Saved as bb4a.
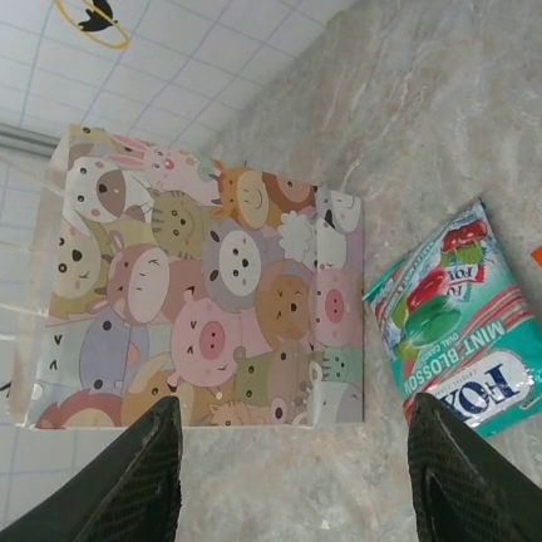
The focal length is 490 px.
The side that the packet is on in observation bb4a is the right.
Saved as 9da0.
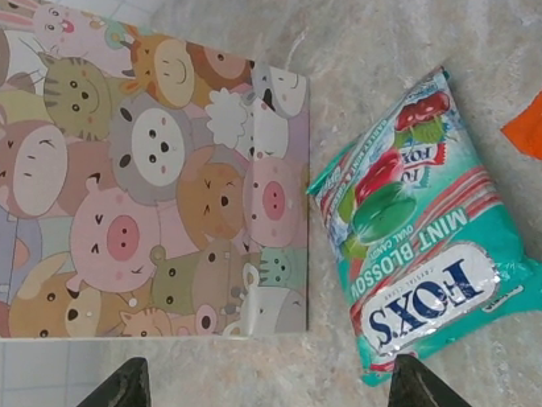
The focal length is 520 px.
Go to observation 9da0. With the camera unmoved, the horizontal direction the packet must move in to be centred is left.
